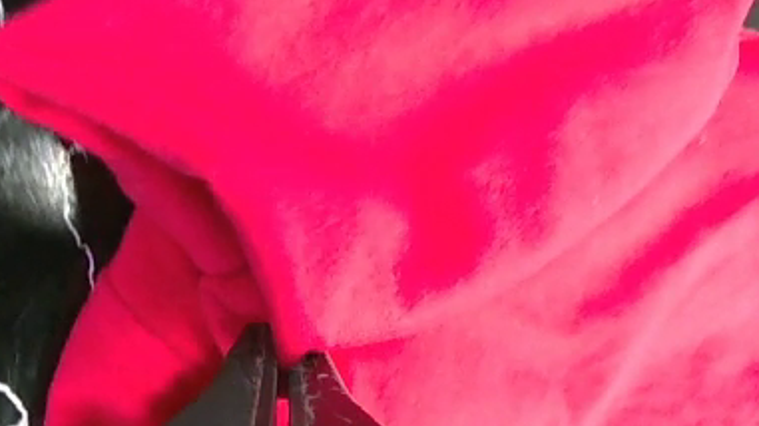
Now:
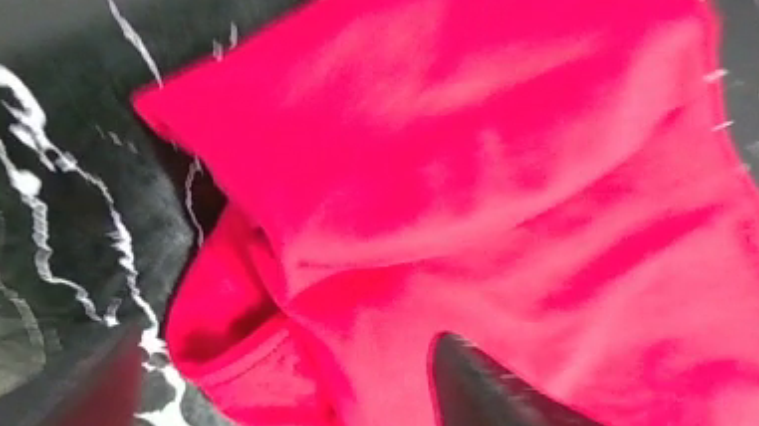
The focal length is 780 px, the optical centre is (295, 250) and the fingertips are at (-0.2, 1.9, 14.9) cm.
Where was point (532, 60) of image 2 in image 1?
out of view
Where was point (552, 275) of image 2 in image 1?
[591, 270]
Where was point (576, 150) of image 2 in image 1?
[677, 118]
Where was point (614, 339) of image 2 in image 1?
[660, 346]
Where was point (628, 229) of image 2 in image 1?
[682, 201]
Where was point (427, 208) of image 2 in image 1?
[491, 234]
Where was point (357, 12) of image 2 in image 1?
out of view
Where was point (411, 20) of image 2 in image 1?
out of view
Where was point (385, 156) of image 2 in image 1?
[417, 145]
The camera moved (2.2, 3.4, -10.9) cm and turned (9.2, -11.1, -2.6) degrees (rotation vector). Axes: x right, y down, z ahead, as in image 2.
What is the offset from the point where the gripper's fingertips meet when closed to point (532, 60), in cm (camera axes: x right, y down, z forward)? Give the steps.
Same point in image 1: out of view, so can't triangulate
Estimated depth ≈ 26.3 cm
Right of the camera = (x - centre x) × depth / focal length = (532 - 295) × 26.3 / 780 = 8.0 cm
Down from the camera = (y - centre y) × depth / focal length = (60 - 250) × 26.3 / 780 = -6.4 cm
Offset = (right, down, depth) - fingertips = (8.0, -6.4, 26.3) - (-0.2, 1.9, 14.9) = (8.2, -8.3, 11.4) cm
Is that point where the fingertips would close? no
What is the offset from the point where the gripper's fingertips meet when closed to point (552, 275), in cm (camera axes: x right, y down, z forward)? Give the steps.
Same point in image 1: (591, 270)
Lens distortion: small
Corrected for the turn = (591, 270) rotated by (-9.2, 11.1, 2.6) degrees = (784, 425)
Shift in x = 784 - 552 = 232 px
Pixels from centre = 784 - 295 = 489 px
Depth = (focal length × move right - pixels from centre × move ahead) / shift = (780 × 2.2 - 489 × (-10.9)) / 232 = (1716 - (-5330.1)) / 232 = 7046.1 / 232 = 30.4 cm
Right of the camera = (x - centre x) × depth / focal length = (552 - 295) × 30.4 / 780 = 10.0 cm
Down from the camera = (y - centre y) × depth / focal length = (275 - 250) × 30.4 / 780 = 1.0 cm
Offset = (right, down, depth) - fingertips = (10.0, 1.0, 30.4) - (-0.2, 1.9, 14.9) = (10.2, -0.9, 15.5) cm
Is that point where the fingertips would close? no
